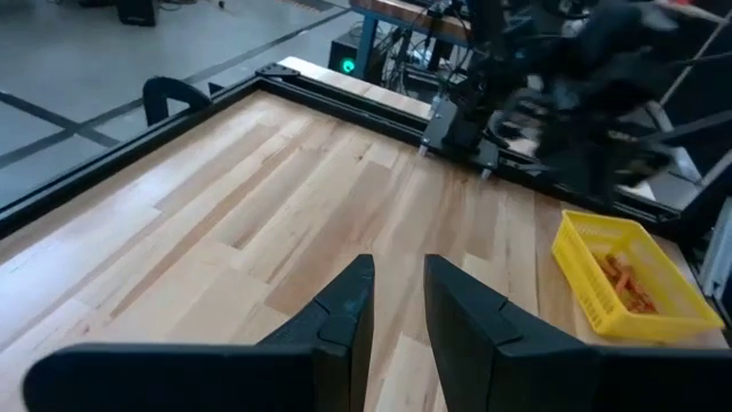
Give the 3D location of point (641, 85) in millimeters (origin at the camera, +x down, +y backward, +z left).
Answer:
(-118, -350, -260)

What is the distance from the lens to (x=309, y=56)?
3.12 meters

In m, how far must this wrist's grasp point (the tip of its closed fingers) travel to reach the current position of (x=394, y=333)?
0.26

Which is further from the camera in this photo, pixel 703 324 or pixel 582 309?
pixel 582 309

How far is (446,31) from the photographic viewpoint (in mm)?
1499

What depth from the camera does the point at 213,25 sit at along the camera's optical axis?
127.72 inches

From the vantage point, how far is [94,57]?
7.923ft

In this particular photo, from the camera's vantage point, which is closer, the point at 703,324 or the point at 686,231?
the point at 703,324

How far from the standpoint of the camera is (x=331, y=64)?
2.13 m

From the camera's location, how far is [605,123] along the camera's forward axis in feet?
1.24

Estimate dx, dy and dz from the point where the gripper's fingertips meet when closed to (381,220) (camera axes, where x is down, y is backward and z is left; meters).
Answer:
(-0.005, -0.354, -0.006)

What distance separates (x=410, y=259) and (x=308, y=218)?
12.8cm

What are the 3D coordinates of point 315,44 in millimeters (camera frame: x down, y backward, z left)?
(-1516, -3395, 490)

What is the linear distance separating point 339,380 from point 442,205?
19.04 inches

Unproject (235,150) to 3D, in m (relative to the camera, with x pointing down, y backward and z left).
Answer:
(-0.080, -0.508, 0.183)

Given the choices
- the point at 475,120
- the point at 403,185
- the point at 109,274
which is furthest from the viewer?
the point at 475,120

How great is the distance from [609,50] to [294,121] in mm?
430

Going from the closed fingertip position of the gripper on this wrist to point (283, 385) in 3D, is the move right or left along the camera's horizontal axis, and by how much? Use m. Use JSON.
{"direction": "left", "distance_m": 0.018}

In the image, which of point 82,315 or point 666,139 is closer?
point 82,315

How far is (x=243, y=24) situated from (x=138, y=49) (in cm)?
109.9

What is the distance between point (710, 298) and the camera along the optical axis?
1.573 ft

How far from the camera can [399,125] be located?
634 millimetres

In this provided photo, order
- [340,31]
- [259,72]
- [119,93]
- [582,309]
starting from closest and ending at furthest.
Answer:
[582,309] → [259,72] → [119,93] → [340,31]

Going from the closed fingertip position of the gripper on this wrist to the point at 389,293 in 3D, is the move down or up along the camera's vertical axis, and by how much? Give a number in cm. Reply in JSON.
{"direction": "down", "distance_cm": 6.7}

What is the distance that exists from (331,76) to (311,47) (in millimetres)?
2843

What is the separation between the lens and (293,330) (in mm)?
63

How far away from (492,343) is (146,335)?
0.32m
